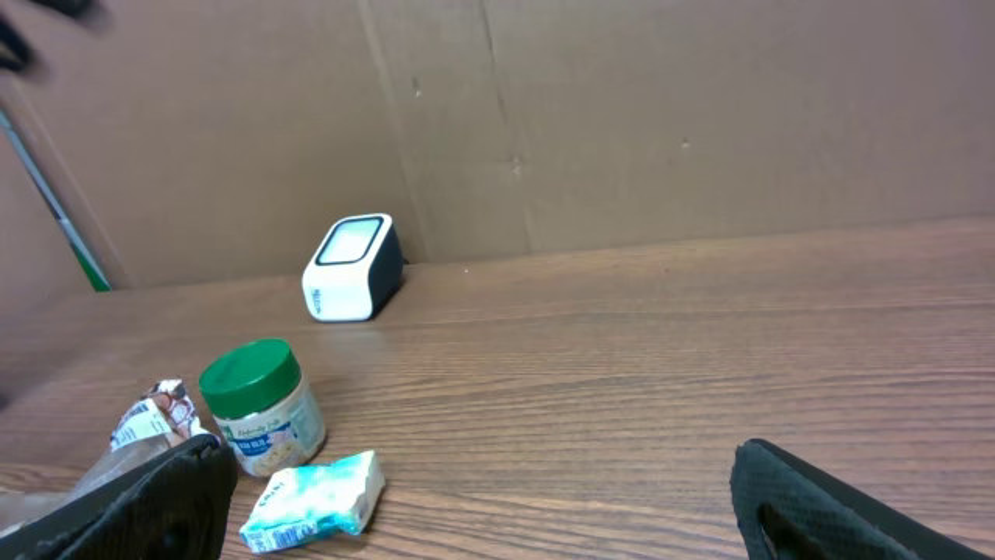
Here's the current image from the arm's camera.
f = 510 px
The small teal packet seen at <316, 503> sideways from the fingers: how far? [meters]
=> For the small teal packet seen at <316, 503>: 0.108 meters left.
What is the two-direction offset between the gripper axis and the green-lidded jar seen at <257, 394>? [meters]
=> To center the green-lidded jar seen at <257, 394> on the tool axis, the gripper moves 0.163 meters left and 0.145 meters down.
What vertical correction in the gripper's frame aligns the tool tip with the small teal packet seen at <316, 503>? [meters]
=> For the arm to point straight at the small teal packet seen at <316, 503>, its up/down shift in gripper coordinates is 0.179 meters down.
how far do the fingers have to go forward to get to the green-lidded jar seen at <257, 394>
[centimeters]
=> 20.7 centimeters along the approach axis.
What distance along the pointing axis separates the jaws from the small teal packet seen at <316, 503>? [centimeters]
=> 14.7 centimeters in the pointing direction.
